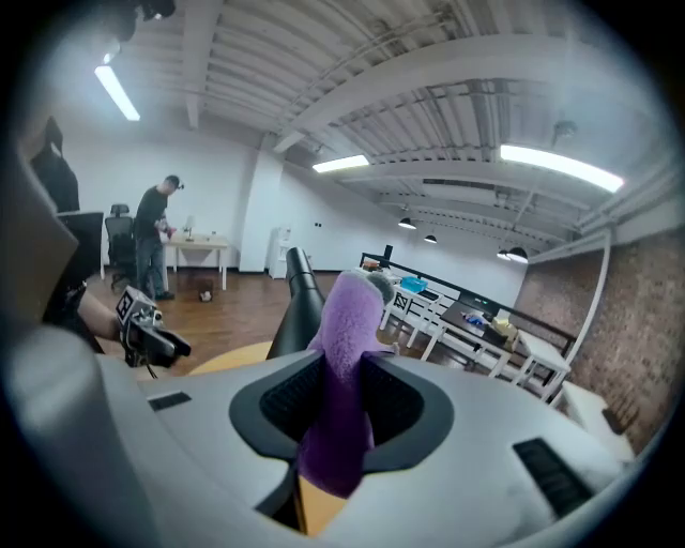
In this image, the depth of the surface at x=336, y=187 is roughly 4.10 m.
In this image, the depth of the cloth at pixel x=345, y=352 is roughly 0.09 m.
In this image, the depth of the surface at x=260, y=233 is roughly 3.09 m.
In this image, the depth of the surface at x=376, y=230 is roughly 5.59 m.
